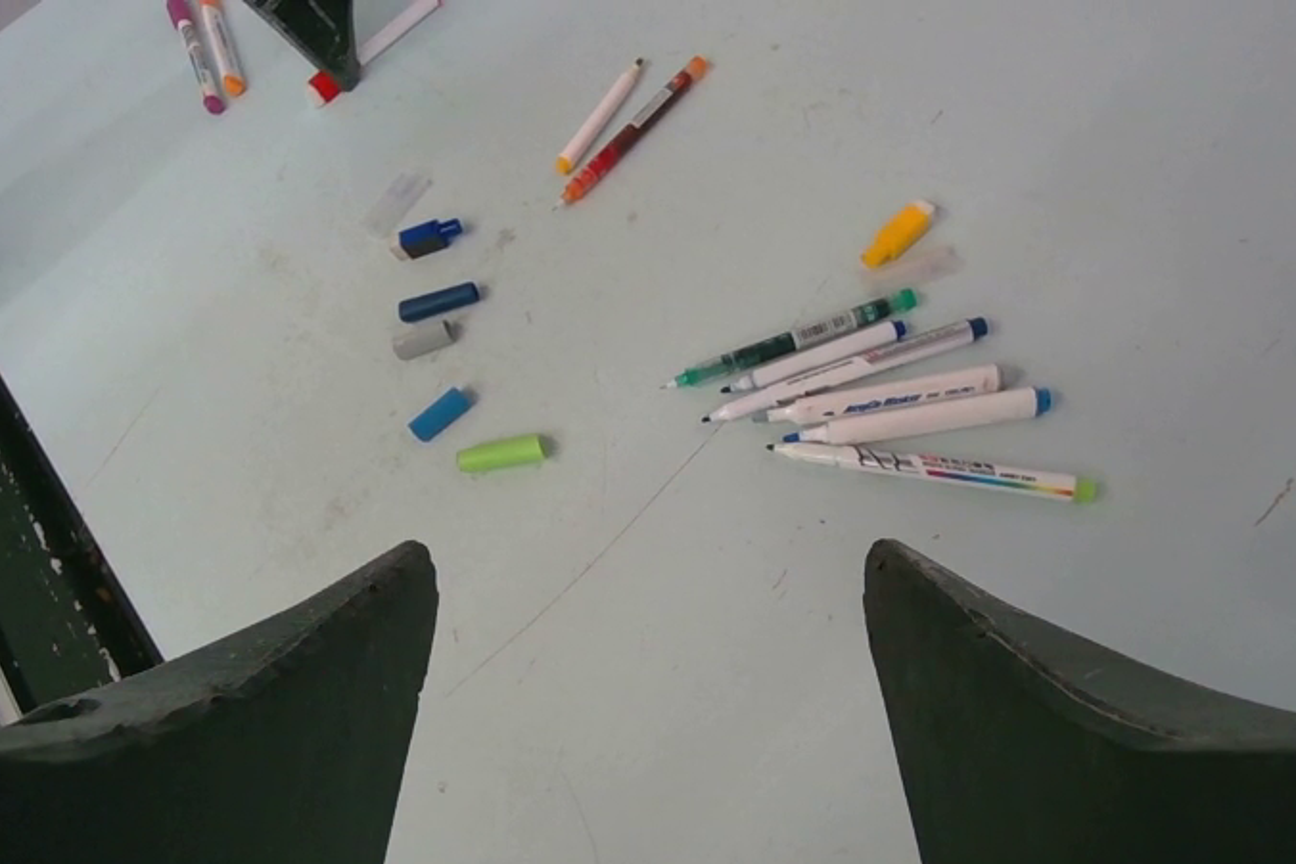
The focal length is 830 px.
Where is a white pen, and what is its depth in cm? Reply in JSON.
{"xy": [974, 382], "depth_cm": 35.2}
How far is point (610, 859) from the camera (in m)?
0.32
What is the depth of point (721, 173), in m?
0.44
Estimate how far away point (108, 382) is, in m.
0.47
